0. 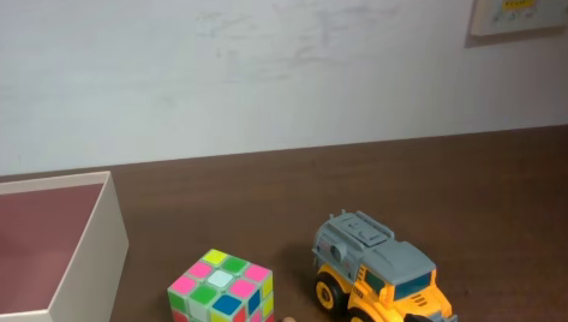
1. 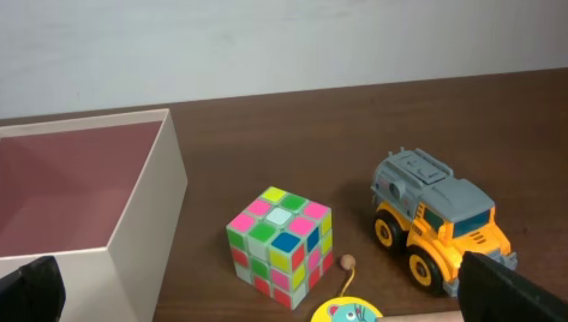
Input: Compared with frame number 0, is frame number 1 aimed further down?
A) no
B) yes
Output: B
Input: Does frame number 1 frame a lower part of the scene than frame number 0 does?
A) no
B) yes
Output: B
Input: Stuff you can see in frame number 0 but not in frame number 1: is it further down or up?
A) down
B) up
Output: B
